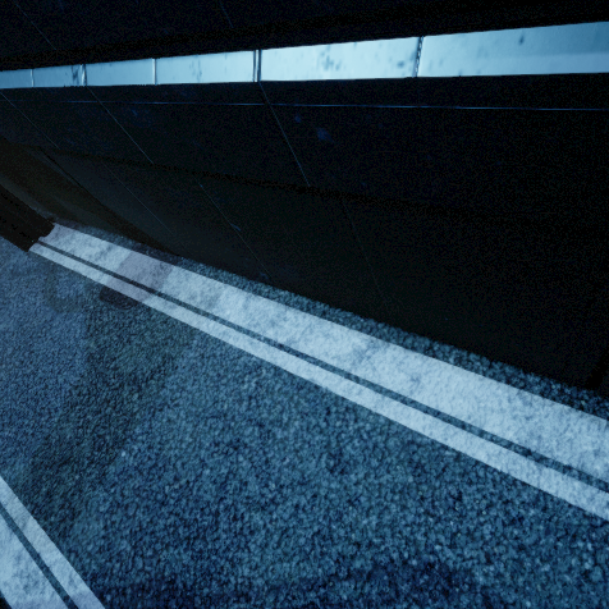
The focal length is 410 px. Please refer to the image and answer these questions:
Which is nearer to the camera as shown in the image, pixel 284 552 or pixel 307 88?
pixel 307 88

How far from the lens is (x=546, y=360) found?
3.28 meters

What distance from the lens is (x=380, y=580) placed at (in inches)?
131

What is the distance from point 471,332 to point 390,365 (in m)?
0.93

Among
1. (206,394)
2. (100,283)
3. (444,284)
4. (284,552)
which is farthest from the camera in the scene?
(100,283)

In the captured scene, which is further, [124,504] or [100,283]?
[100,283]

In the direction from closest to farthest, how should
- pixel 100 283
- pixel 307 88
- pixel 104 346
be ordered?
pixel 307 88
pixel 104 346
pixel 100 283

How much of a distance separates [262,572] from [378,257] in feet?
9.53

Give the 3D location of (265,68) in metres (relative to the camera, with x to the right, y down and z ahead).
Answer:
(-0.17, -1.05, 1.77)

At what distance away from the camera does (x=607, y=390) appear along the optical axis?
3.25m

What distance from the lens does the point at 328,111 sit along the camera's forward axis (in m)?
1.77

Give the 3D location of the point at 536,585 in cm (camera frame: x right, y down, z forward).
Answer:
(163, 197, 301)

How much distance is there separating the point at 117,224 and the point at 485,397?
5613 millimetres

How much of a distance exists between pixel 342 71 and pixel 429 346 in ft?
10.0

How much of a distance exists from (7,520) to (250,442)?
10.8ft

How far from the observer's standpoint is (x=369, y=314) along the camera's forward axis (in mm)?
4305

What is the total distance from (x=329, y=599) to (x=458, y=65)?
378cm

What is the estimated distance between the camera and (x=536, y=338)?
3.07m

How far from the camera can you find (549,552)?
3072 mm

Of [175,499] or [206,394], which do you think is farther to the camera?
[206,394]

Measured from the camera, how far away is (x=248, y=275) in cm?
521

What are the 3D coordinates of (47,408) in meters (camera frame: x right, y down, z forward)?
(-3.52, 1.42, 5.55)

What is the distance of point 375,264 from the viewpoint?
3272mm
